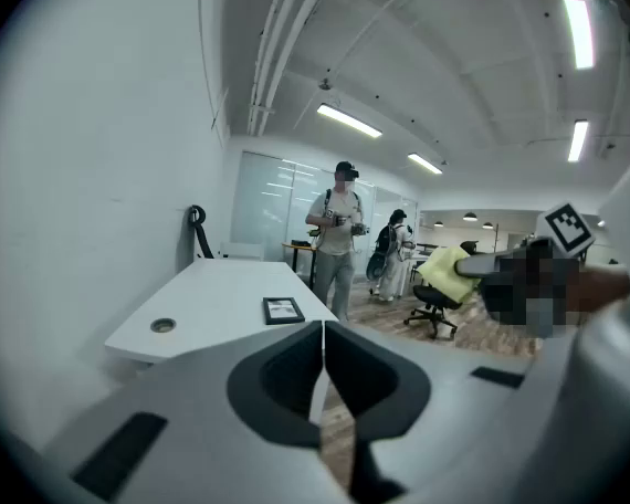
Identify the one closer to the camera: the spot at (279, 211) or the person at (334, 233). the person at (334, 233)
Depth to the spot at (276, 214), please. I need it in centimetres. 305.4 centimetres
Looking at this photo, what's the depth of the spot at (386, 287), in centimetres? 257.6 centimetres
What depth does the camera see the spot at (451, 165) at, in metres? 3.509 metres
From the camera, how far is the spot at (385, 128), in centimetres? 282.1 centimetres
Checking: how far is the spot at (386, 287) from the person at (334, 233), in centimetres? 163.9 centimetres
